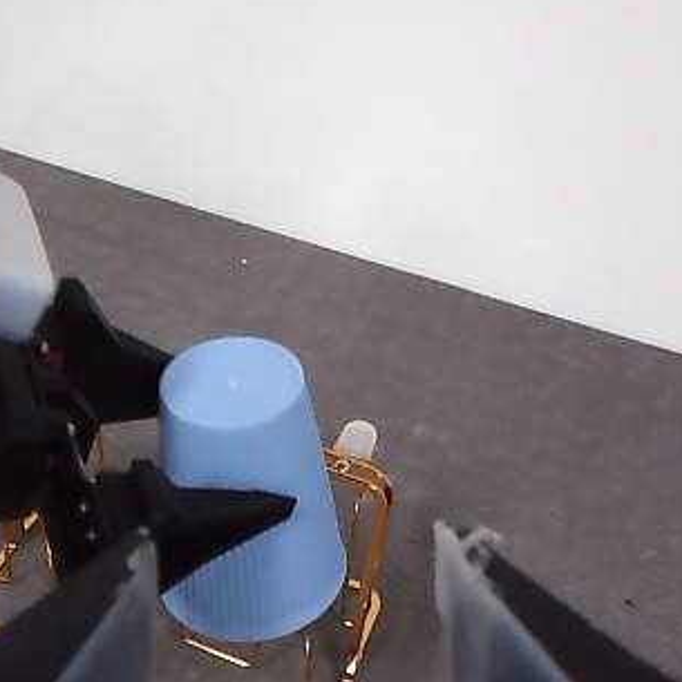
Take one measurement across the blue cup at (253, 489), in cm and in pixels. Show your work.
Actual size ≈ 12.3 cm
Opposite edges: (251, 338), (255, 640)
Apparent size = sqrt((255 - 251)^2 + (640 - 338)^2) = 302 px
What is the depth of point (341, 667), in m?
0.593
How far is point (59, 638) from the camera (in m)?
0.096
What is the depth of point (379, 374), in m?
0.794
